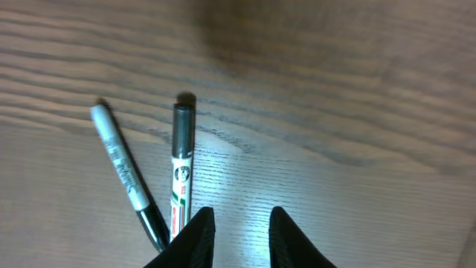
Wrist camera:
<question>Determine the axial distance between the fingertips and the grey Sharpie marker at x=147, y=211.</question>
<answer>7.6 centimetres along the approach axis.</answer>
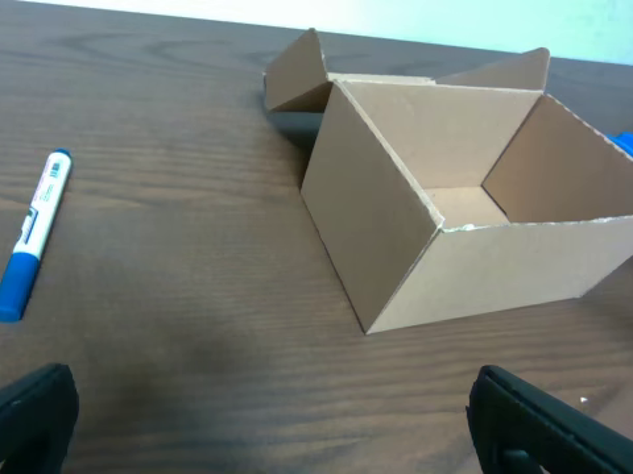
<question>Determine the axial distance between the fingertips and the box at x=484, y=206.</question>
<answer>29.1 centimetres along the approach axis.</answer>
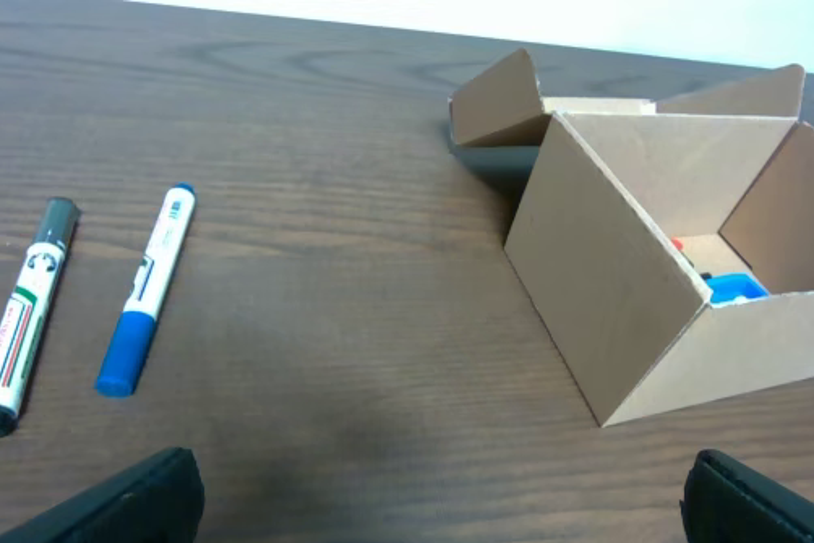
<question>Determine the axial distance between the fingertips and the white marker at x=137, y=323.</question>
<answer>14.0 centimetres along the approach axis.</answer>
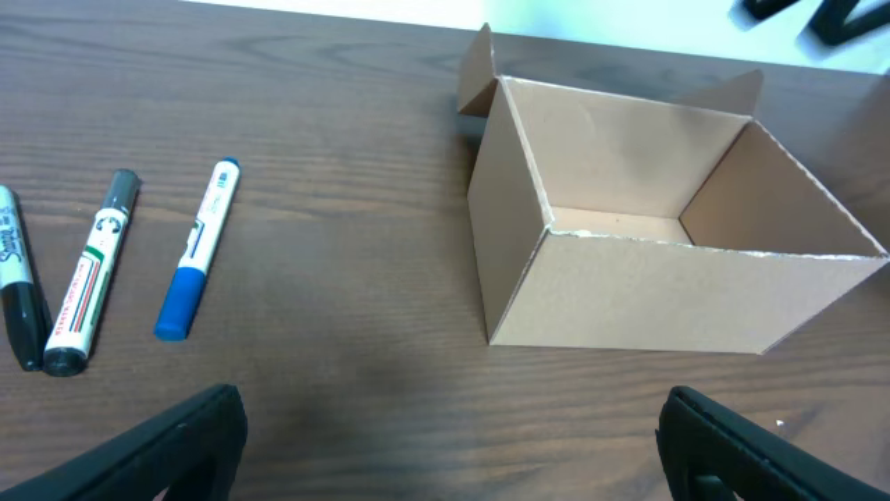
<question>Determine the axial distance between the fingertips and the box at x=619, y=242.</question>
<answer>11.5 centimetres along the approach axis.</answer>
